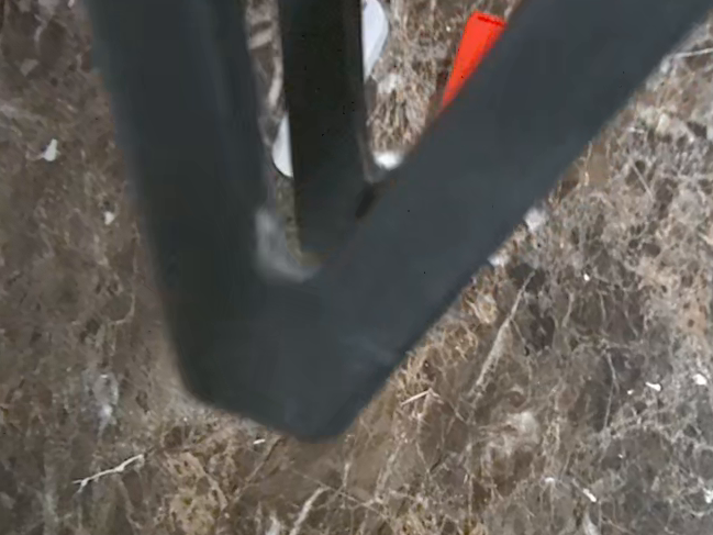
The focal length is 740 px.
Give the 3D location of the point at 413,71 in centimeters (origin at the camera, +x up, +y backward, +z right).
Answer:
(5.9, -24.7, 2.1)

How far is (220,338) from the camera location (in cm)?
6.8

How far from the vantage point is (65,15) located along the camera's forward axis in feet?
0.935

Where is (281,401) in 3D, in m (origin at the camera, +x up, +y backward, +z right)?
(-0.012, -0.069, -0.006)

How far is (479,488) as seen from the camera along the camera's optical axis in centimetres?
22.3

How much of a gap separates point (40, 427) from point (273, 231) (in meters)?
0.232

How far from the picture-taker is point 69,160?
0.911 ft

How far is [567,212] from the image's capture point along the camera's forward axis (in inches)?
8.90

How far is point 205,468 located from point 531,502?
0.347 feet

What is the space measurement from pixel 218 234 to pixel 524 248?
0.177 meters

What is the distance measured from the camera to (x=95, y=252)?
27.1cm

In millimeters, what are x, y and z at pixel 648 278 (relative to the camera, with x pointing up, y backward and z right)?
(-3, -216, 91)

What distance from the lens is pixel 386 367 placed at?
0.065 metres

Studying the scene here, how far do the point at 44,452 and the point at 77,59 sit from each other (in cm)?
12.6

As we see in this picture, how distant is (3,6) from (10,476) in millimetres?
154

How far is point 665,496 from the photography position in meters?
0.207

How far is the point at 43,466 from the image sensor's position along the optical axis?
266mm
